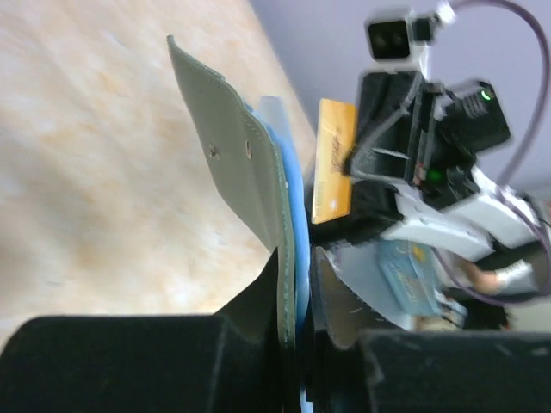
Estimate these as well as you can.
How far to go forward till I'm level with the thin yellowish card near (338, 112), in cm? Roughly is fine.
14
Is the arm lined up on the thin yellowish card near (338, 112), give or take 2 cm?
No
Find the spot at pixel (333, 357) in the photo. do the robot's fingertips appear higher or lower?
Higher
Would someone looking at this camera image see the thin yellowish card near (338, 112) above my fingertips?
Yes
